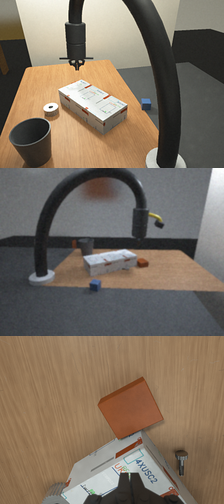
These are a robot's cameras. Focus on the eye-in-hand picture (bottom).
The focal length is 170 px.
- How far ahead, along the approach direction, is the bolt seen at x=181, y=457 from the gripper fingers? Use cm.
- 7.8cm
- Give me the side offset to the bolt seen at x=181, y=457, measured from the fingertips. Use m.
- 0.069m right
